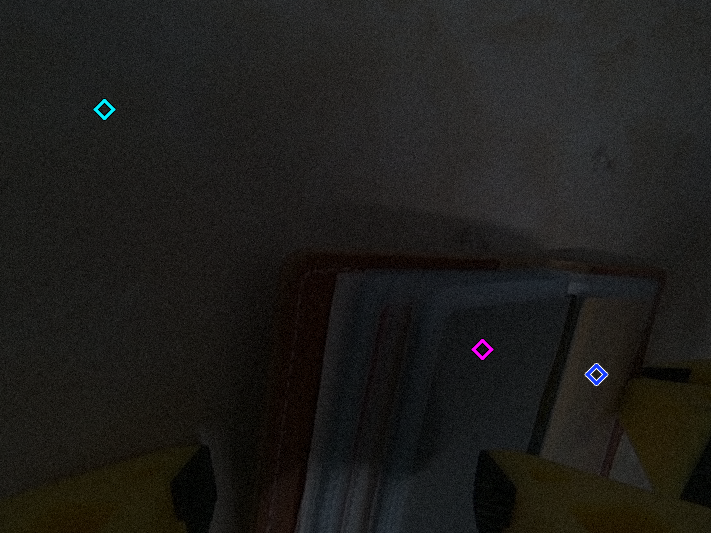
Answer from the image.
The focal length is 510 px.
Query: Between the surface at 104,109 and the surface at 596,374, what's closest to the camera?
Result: I'd say the surface at 104,109.
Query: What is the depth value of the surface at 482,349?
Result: The depth is 10.4 cm.
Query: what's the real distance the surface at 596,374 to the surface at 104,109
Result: 14.5 cm
